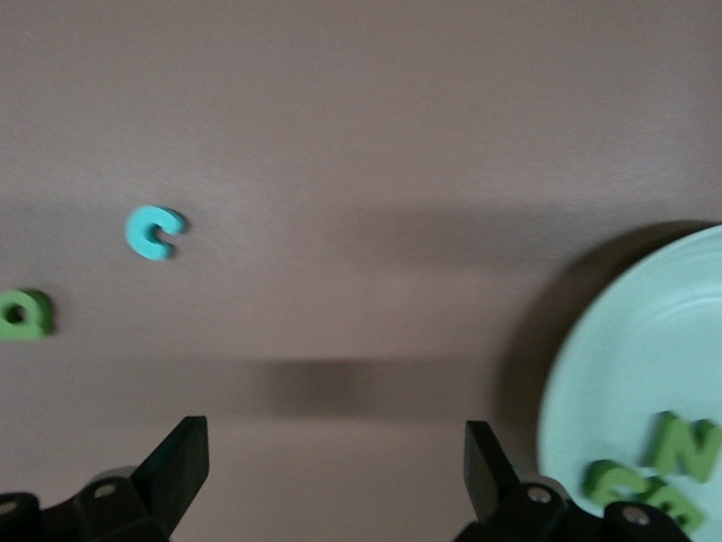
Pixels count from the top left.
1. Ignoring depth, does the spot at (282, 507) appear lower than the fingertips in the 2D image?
Yes.
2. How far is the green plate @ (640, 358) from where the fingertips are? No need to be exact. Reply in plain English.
The gap between the jaw tips and the green plate @ (640, 358) is about 159 millimeters.
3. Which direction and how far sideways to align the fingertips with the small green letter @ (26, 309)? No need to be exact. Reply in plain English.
Laterally, the small green letter @ (26, 309) lies away from the gripper tips by 157 millimeters left.
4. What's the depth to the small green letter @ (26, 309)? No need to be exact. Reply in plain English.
The z-distance from the camera to the small green letter @ (26, 309) is 214 millimeters.
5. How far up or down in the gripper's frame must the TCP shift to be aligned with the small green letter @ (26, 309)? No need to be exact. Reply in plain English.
The TCP, moving up or down in the gripper frame to center on the small green letter @ (26, 309), needs to go 41 millimeters up.
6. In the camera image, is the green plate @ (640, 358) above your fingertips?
Yes.
